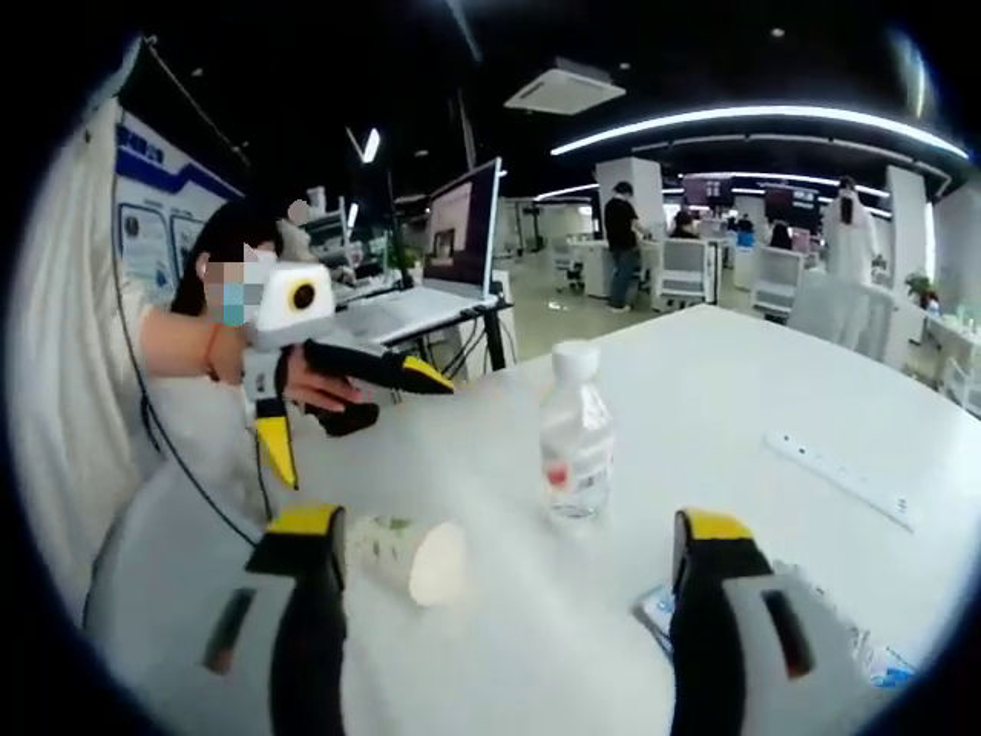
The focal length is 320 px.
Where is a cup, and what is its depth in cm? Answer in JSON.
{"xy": [417, 558], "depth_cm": 19.6}
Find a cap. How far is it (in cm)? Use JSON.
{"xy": [577, 356], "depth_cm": 20.7}
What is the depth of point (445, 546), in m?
0.225
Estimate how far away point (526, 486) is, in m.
0.339
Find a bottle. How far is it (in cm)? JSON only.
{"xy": [577, 422], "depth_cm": 21.6}
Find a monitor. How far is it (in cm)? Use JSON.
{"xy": [457, 253], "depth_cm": 58.9}
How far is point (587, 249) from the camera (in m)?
3.984
